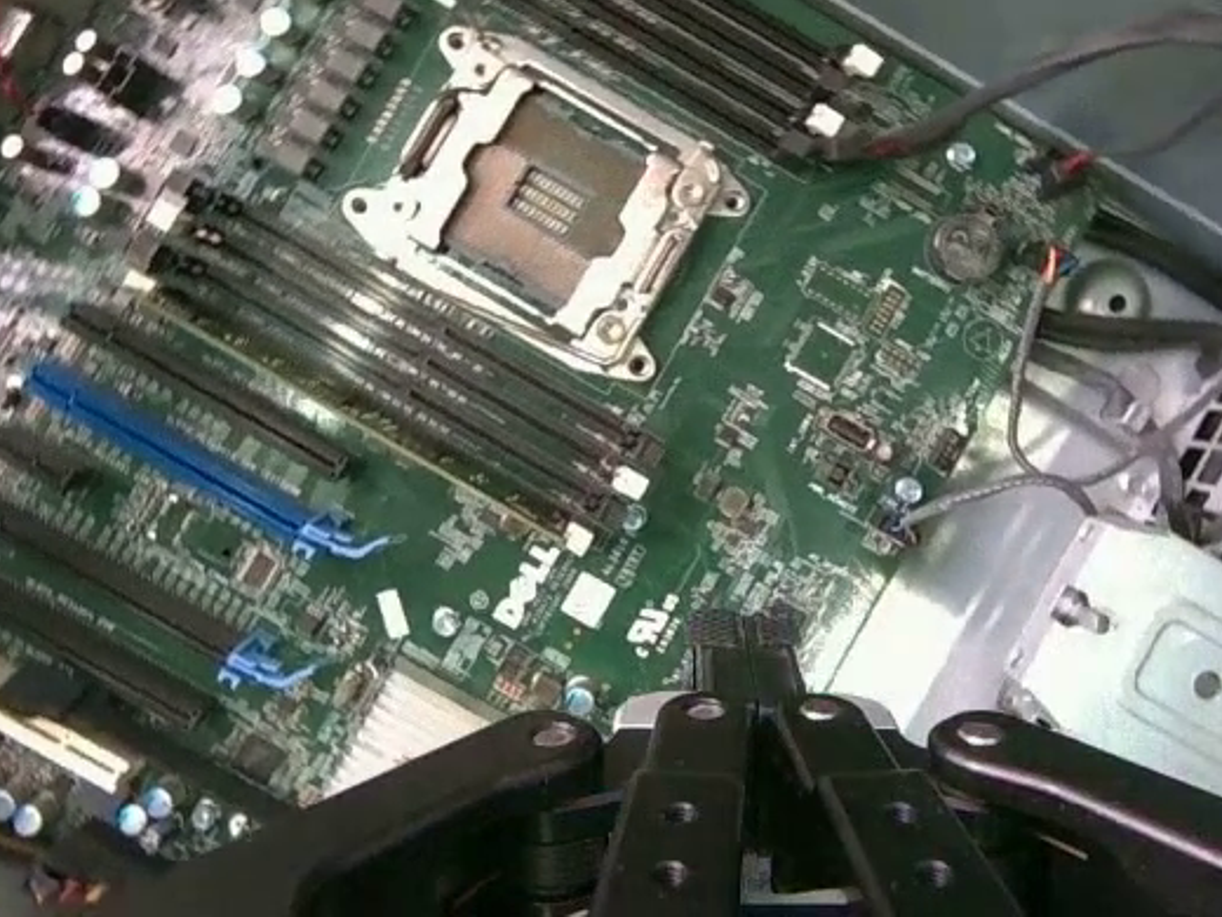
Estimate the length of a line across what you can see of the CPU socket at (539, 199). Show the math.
True size ≈ 8.5 cm
Endpoints: (416, 130), (670, 273)
Size in the image = √((670 - 416)² + (273 - 130)²) = 291 px
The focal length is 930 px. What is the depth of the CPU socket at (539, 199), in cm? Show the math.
Depth = focal length × true size / size in the image = 930 × 8.5 / 291 = 27.2 cm
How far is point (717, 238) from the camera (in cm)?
27.6
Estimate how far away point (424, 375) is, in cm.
27.0
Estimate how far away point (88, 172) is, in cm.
26.9
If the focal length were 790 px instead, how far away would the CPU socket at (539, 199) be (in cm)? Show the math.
Depth = focal length × true size / size in the image = 790 × 8.5 / 291 = 23.1 cm
